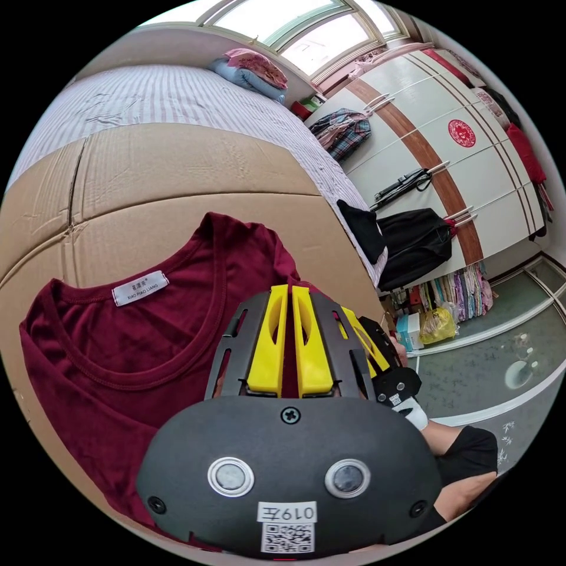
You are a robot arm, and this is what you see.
The segment joining the surface at (x=417, y=214) and the surface at (x=427, y=281) has a length of 1.39 m.
The distance from the camera to the surface at (x=410, y=213) comes out to 2.28 m.
The surface at (x=417, y=214) sits 2.21 m from the camera.
Measured point to point, the surface at (x=324, y=192) and the surface at (x=410, y=213) are 2.29 m apart.
Along the camera's viewing axis, the surface at (x=324, y=192) is 1.13 m out.
Between the surface at (x=427, y=281) and the surface at (x=349, y=259), the one that lies farther from the camera is the surface at (x=427, y=281).
The range from the camera to the surface at (x=344, y=164) is 2.74 m.
The surface at (x=423, y=354) lies at a distance from the surface at (x=344, y=164) of about 4.25 m.
